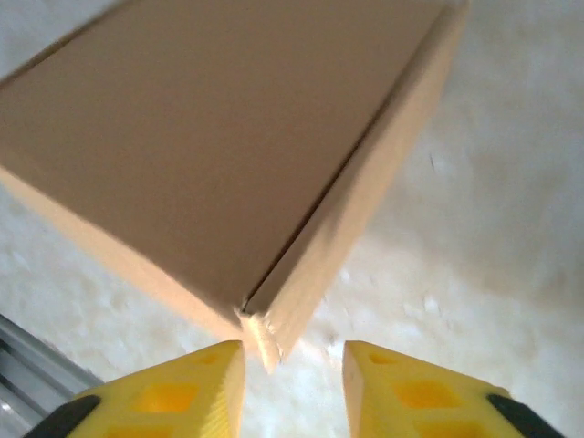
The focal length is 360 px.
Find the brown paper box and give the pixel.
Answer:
(228, 137)

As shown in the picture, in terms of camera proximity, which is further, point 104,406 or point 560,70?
point 560,70

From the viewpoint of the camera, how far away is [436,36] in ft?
0.43

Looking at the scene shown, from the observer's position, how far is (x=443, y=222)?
184 millimetres

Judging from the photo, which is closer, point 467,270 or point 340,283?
point 467,270

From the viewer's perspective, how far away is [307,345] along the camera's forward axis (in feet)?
0.69

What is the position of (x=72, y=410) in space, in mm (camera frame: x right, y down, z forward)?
(-37, 31, 59)

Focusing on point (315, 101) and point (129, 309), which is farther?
point (129, 309)

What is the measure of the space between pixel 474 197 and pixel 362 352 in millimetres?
130

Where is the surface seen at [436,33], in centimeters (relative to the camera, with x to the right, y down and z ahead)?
(5.3, -7.0, 13.1)

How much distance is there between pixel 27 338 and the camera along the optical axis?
0.31 meters

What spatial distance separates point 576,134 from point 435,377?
0.15 metres

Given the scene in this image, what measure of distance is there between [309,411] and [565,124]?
0.20m

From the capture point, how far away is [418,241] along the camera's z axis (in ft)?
0.62

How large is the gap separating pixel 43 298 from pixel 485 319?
334mm

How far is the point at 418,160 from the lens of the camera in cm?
18.9

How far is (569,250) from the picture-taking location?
0.16 metres

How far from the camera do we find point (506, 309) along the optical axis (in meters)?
0.17
